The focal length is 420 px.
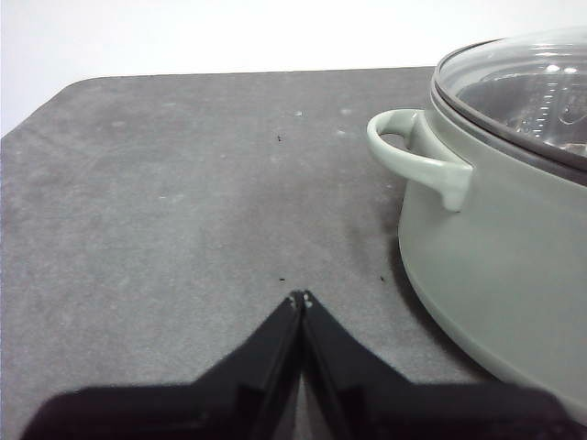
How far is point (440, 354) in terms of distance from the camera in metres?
0.25

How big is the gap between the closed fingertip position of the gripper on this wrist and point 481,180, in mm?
103

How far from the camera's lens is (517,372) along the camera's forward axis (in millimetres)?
199

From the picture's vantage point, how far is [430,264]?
23.1 centimetres

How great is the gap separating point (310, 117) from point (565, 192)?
16.79 inches

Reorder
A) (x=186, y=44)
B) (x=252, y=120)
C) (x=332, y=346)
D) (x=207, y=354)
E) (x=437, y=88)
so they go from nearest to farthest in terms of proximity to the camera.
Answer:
(x=332, y=346) < (x=437, y=88) < (x=207, y=354) < (x=252, y=120) < (x=186, y=44)

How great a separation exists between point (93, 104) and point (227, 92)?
0.19 m

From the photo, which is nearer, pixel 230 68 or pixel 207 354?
pixel 207 354

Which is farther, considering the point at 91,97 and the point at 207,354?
the point at 91,97

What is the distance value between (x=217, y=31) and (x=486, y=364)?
2.139 ft

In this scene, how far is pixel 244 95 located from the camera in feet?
2.05

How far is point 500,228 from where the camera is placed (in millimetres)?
180

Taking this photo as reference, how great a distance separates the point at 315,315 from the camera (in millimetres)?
111

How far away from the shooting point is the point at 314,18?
0.69 metres

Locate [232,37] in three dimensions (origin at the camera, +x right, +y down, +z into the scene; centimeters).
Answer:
(-11.3, -30.6, 69.5)

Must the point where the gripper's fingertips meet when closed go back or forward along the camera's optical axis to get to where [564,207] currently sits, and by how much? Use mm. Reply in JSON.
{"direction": "forward", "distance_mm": 22}

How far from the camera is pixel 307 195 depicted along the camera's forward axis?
0.40 meters

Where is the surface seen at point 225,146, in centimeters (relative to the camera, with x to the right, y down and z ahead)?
(-8.7, -8.7, 48.4)

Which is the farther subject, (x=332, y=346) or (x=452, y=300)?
(x=452, y=300)

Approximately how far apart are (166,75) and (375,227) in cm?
52.9

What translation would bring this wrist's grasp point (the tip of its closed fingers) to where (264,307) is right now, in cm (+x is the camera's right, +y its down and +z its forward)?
(-2.4, 3.2, 14.8)

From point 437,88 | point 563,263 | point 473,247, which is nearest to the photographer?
point 563,263

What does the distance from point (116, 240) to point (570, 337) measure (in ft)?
1.03

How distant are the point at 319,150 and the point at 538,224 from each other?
326mm

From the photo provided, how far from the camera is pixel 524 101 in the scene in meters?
0.30

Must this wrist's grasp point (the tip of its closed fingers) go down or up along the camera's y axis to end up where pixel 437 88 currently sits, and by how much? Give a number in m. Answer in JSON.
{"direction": "up", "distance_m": 0.096}

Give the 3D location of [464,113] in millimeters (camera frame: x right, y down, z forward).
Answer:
(75, -49, 190)
